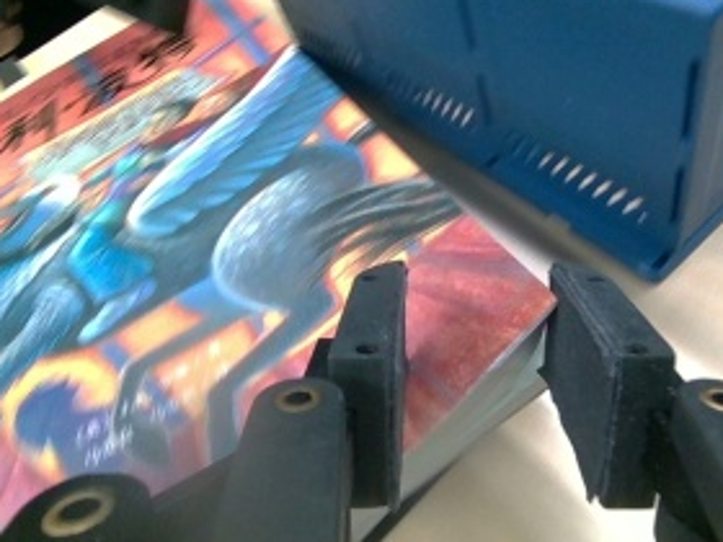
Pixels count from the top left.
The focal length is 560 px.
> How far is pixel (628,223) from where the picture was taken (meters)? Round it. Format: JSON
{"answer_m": 0.18}
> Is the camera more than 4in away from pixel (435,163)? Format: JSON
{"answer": true}
